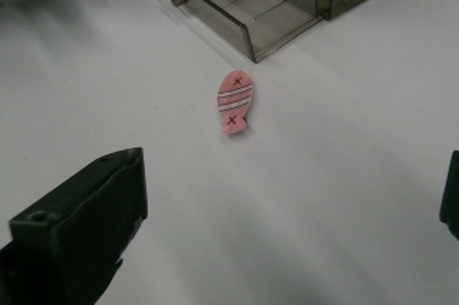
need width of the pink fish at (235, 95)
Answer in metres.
0.020 metres

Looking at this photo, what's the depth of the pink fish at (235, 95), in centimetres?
19.8 centimetres

